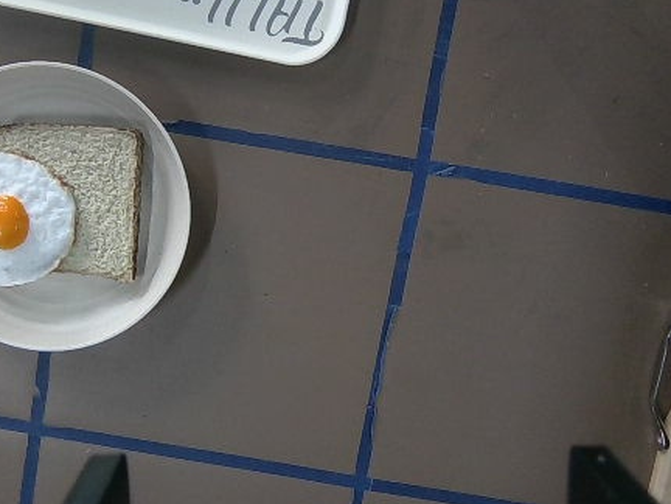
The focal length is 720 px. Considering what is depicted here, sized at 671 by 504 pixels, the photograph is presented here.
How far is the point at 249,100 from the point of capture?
49.5 centimetres

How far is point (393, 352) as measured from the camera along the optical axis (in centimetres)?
53.3

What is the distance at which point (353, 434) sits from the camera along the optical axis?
543mm

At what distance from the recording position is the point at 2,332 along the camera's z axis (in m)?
0.50

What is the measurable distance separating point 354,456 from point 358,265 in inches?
5.68

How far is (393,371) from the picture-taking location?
535 mm

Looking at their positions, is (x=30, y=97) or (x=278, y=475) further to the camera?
(x=278, y=475)

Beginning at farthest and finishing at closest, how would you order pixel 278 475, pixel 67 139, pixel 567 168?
pixel 278 475 → pixel 567 168 → pixel 67 139

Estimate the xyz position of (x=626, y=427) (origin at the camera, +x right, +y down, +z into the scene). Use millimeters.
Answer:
(213, 127, 548)

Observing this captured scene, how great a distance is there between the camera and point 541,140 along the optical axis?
508mm

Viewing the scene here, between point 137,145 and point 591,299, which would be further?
point 591,299

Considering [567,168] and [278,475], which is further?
[278,475]

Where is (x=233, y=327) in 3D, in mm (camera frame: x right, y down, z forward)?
(-74, 55, 525)

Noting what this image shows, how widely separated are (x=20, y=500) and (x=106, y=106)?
0.30 meters

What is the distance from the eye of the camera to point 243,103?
495 mm

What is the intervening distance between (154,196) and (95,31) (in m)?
0.12

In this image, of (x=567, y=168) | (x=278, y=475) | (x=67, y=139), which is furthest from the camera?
(x=278, y=475)

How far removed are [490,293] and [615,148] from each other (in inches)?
5.28

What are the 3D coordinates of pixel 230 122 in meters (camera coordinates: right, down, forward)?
(-0.074, -0.091, 0.498)

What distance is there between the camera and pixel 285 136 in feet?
1.64

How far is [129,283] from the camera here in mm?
513

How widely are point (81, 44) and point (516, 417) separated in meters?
0.41

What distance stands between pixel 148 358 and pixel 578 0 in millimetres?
395
